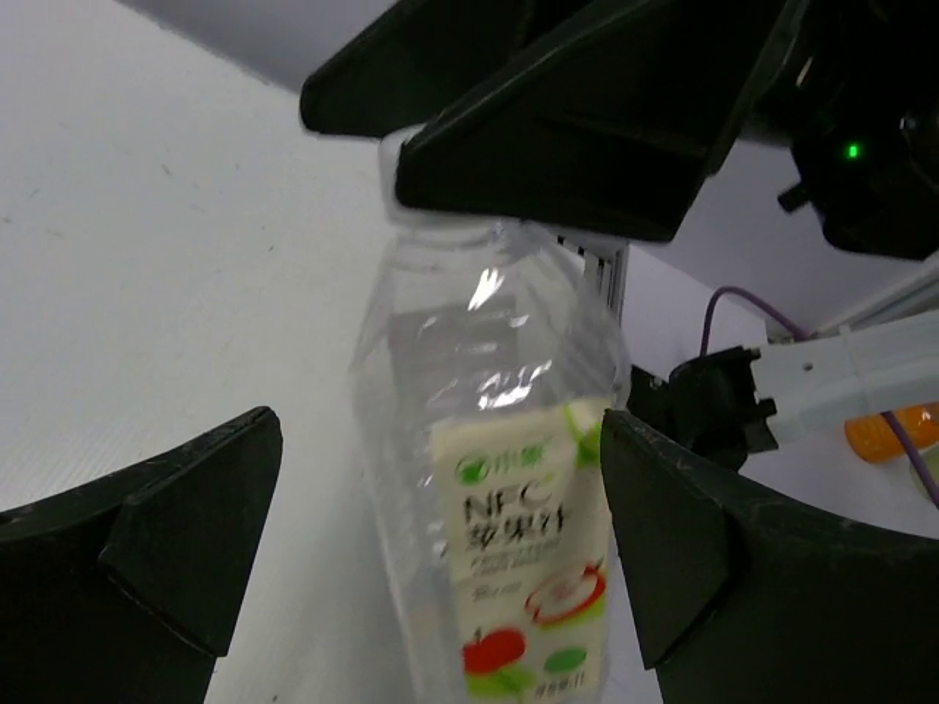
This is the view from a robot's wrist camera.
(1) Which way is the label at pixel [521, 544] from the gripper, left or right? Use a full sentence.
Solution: Relative to my fingers, the label at pixel [521, 544] is on my right.
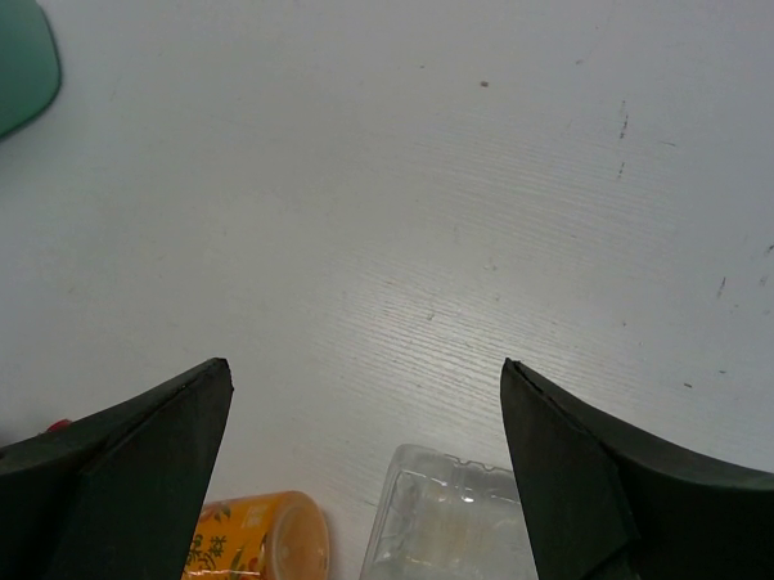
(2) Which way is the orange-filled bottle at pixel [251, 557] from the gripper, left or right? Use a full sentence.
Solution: Relative to my fingers, the orange-filled bottle at pixel [251, 557] is on my left.
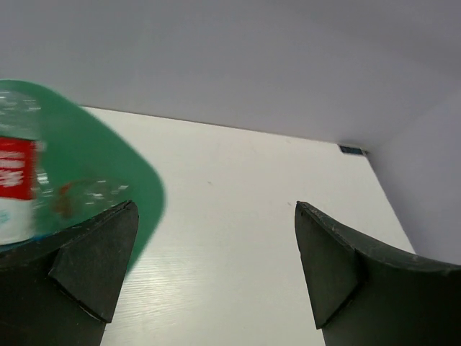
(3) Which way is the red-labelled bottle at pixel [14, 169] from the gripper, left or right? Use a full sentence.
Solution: Relative to my fingers, the red-labelled bottle at pixel [14, 169] is on my left.
